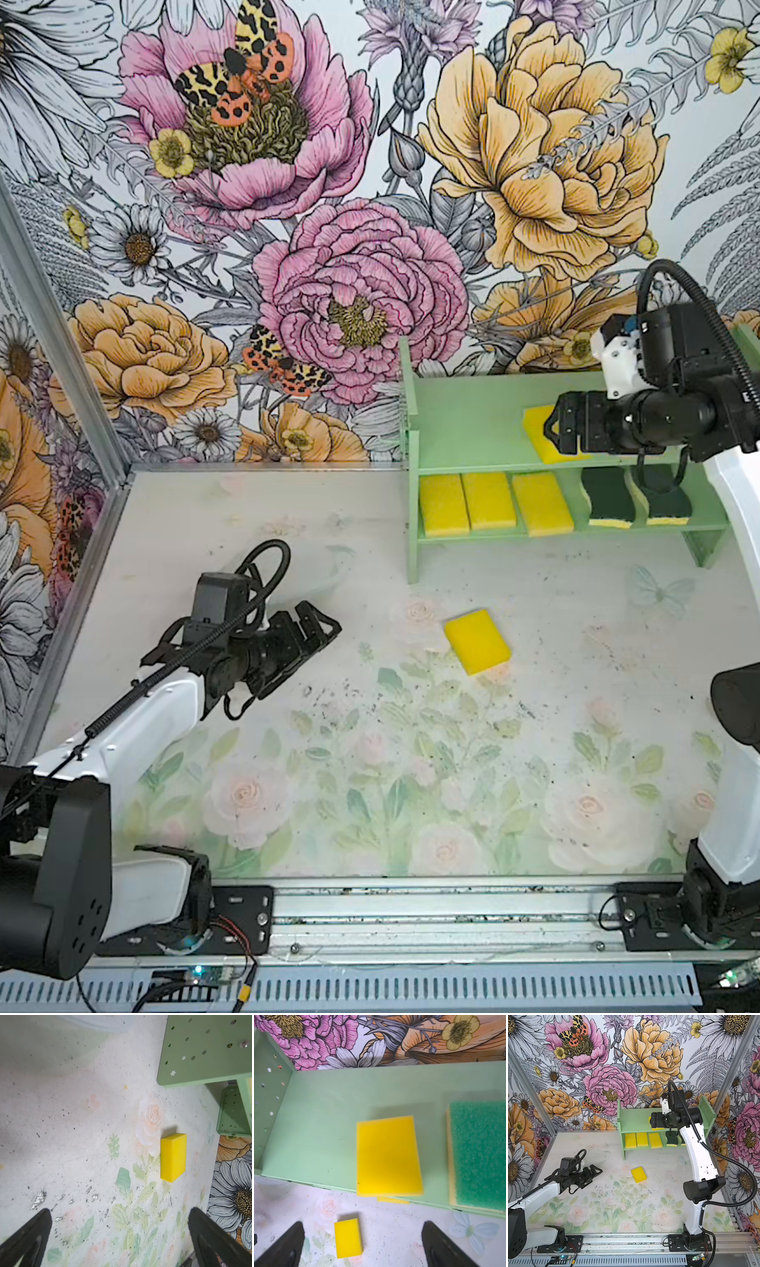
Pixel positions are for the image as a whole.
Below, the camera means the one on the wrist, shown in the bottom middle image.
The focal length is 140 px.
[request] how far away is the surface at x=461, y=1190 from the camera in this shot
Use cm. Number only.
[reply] 15.1
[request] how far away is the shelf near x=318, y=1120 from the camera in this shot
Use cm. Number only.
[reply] 22.3
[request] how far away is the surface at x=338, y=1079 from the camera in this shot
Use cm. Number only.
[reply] 25.0
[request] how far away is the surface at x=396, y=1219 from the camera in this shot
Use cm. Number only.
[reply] 41.0
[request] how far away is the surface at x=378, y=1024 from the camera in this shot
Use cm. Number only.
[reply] 30.4
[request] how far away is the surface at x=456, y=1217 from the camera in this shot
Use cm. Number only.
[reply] 40.2
